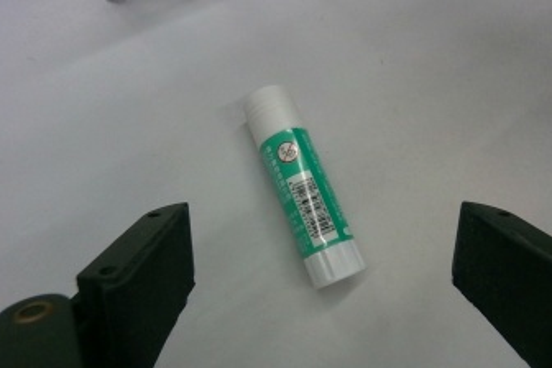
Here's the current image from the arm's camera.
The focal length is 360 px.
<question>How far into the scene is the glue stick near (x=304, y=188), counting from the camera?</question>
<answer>Approximately 0.154 m.</answer>
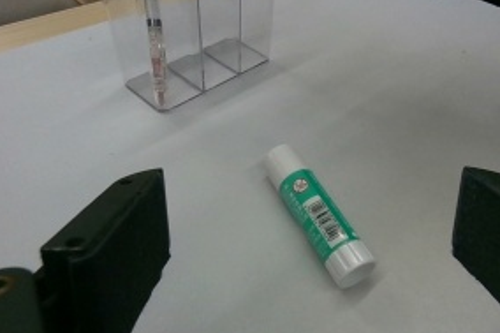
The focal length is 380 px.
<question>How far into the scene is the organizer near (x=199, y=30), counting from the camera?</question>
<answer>Approximately 0.276 m.</answer>
